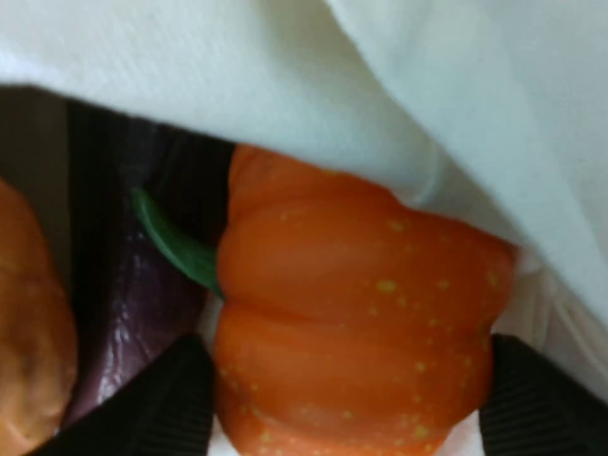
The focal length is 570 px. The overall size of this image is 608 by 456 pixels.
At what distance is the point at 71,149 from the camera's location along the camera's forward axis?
130 mm

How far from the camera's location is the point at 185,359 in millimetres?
103

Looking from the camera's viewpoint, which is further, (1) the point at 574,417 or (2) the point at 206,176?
(2) the point at 206,176

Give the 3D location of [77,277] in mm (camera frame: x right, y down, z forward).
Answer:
(-51, 11, 132)

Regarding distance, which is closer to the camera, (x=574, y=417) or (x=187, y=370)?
(x=574, y=417)

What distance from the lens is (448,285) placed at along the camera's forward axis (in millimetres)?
87

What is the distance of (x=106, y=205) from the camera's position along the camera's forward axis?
0.414ft

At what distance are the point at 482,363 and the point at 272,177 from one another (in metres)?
0.048

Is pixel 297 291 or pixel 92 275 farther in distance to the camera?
pixel 92 275

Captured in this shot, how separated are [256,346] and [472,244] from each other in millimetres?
38

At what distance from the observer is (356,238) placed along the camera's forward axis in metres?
0.085

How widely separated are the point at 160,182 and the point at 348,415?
6.6 centimetres

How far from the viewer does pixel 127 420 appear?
0.083 metres

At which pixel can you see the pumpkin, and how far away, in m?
(365,285), 0.085 m

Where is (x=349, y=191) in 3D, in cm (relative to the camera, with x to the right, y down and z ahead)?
(0.7, -0.6, 8.9)

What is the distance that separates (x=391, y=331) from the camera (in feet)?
0.284

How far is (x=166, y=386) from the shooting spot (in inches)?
3.69

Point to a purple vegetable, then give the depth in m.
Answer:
(125, 304), 0.128 m

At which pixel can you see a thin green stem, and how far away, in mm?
[172, 243], 121 mm
